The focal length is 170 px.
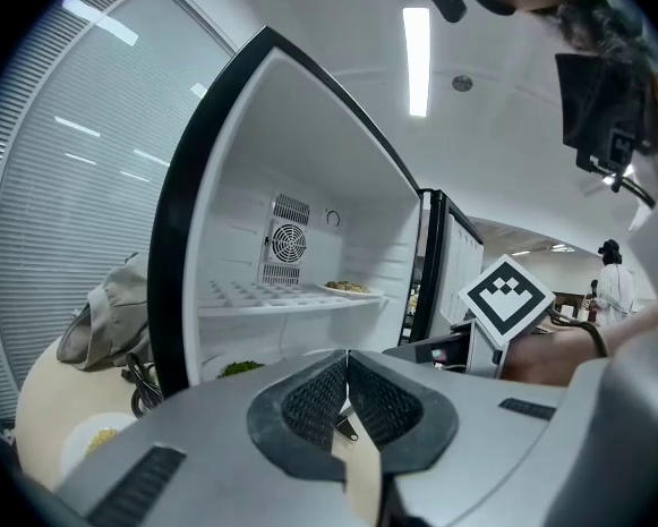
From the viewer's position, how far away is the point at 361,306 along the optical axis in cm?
41.6

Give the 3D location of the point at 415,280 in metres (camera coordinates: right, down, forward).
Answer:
(0.188, 0.038, 0.346)

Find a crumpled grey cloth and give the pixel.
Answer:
(110,324)

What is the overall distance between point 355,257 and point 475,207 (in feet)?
8.659

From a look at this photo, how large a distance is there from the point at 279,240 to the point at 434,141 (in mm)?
3144

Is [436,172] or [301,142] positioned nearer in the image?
[301,142]

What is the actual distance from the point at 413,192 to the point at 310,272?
0.297 meters

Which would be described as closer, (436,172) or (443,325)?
(443,325)

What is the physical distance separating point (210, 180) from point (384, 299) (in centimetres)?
37.9

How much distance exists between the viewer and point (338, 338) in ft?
1.495

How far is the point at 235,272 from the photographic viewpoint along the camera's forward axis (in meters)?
0.295

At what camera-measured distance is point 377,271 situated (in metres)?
0.400

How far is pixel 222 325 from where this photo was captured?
0.283m

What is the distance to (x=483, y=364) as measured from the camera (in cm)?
9.2

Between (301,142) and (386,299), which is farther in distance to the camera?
(386,299)

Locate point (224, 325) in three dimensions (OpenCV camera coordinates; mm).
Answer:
(-195, 115, 286)

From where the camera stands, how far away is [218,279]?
0.273m

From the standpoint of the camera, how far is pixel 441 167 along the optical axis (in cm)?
210.6
